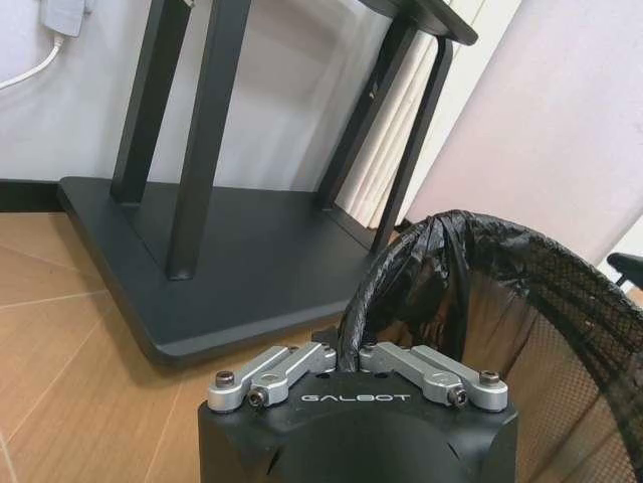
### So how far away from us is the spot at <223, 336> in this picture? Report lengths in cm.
53.2 cm

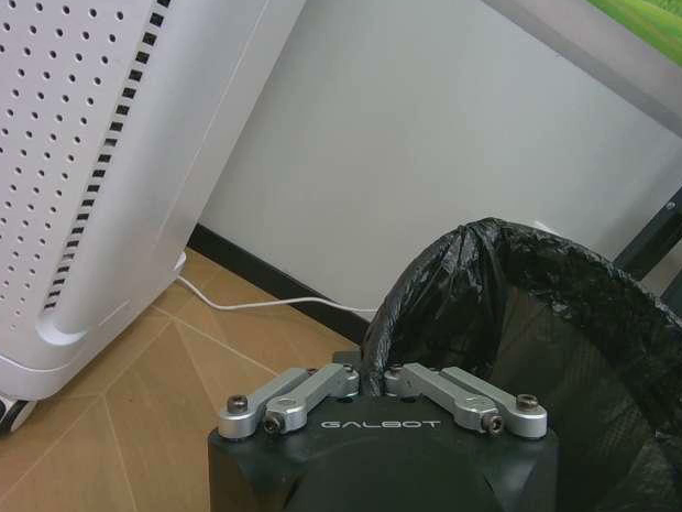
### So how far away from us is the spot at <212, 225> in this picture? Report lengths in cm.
93.2 cm

